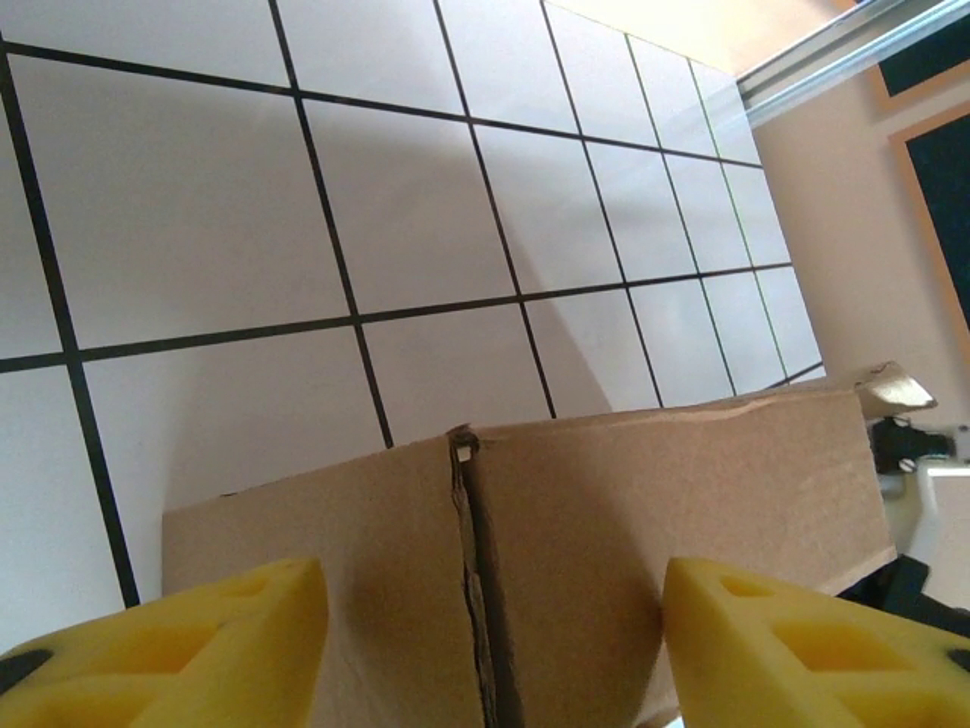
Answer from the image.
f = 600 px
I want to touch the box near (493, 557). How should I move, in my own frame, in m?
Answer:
Right by 0.000m, up by 0.018m, back by 0.012m
